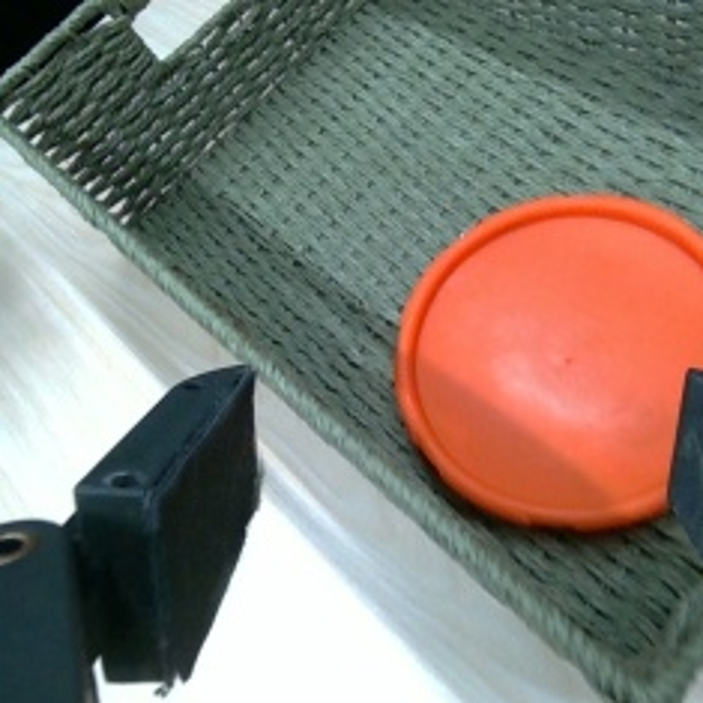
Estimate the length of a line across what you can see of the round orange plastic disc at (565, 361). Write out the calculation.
Physical size ≈ 14.9 cm
Edges: (467, 499), (671, 214)
Size in the image = √((671 - 467)² + (499 - 214)²) = 350 px
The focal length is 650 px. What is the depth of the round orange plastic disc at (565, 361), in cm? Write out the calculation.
Distance from the camera = focal length · physical size / size in the image = 650 · 14.9 / 350 = 27.7 cm
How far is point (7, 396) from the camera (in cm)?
40.0
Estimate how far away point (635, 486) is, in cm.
24.5
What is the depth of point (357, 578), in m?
0.284
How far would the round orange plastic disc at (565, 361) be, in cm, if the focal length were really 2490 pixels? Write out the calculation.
Distance from the camera = focal length · physical size / size in the image = 2490 · 14.9 / 350 = 106.0 cm
